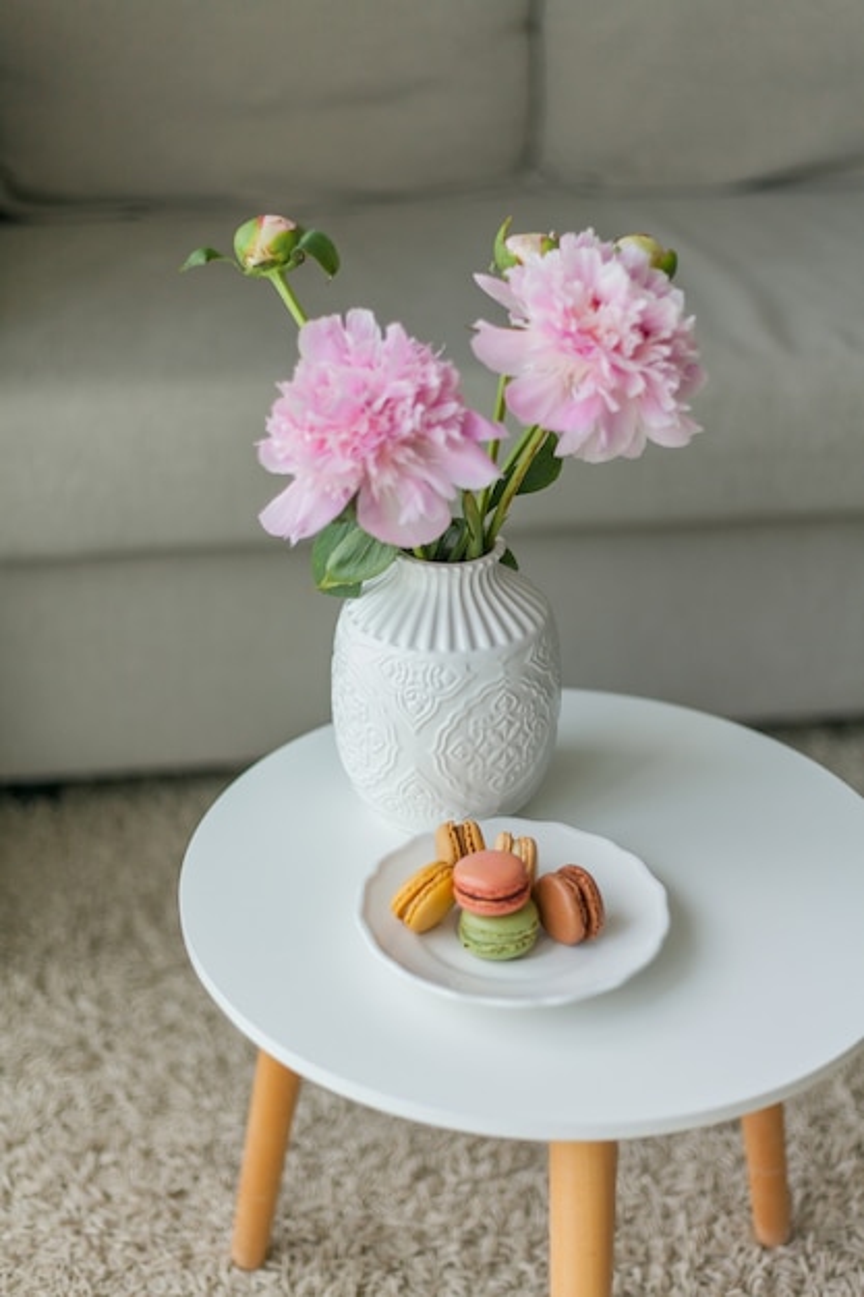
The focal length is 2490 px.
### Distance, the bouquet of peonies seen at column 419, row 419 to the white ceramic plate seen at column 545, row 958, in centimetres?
The estimated distance from the white ceramic plate seen at column 545, row 958 to the bouquet of peonies seen at column 419, row 419 is 32 cm.

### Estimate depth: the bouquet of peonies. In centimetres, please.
From the look of it, the bouquet of peonies is 137 cm from the camera.

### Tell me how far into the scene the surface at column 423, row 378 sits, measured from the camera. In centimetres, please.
From the look of it, the surface at column 423, row 378 is 138 cm from the camera.

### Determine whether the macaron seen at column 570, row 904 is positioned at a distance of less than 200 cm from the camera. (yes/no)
yes

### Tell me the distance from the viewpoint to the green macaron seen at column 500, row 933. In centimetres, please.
Seen from the camera, the green macaron seen at column 500, row 933 lies at a depth of 142 cm.

